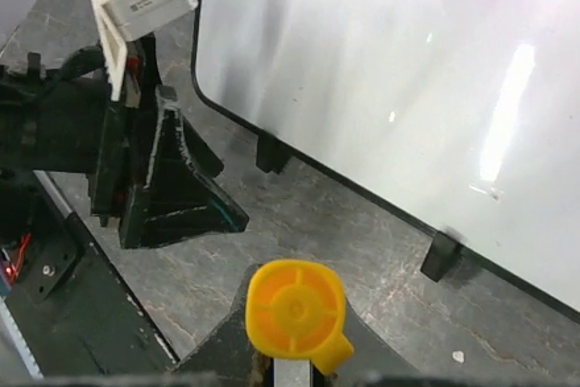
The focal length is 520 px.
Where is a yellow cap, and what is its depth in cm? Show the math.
Location: (297, 296)
Opposite edges: (245, 316), (344, 316)
Size in pixels = 344 − 245 = 99 px
True size ≈ 1.6 cm
Depth = focal length × true size / size in pixels = 520 × 1.6 / 99 = 8.4 cm
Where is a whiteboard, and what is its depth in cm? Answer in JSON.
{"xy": [505, 65], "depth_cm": 25.4}
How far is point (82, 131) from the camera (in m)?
0.28
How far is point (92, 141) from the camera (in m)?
0.29
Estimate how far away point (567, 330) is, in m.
0.28
